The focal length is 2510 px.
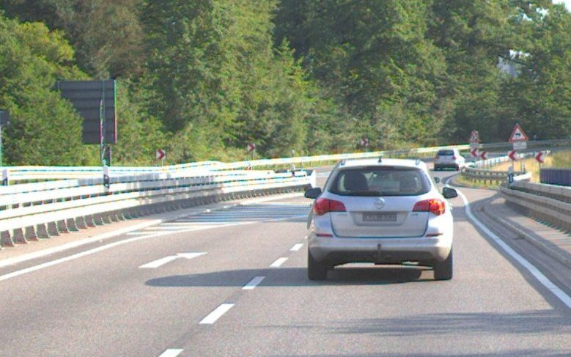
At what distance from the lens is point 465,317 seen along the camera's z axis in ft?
70.3

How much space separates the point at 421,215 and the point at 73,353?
464 inches

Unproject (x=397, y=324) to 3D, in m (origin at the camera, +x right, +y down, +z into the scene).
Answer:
(0.91, 1.19, 20.51)

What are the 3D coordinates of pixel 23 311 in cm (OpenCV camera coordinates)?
(-229, 115, 2217)

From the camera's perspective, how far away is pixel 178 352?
58.8ft

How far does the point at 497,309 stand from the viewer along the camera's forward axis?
22.3 metres

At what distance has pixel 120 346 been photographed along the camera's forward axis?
61.2 feet

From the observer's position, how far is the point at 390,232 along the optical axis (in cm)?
2908

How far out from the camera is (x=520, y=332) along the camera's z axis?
19.9m

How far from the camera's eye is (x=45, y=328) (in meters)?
20.3

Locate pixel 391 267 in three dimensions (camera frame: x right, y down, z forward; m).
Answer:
(1.23, 1.03, 29.09)

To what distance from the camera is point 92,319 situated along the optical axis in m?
21.2

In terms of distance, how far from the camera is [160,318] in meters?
21.2

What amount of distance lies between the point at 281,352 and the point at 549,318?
4039 millimetres
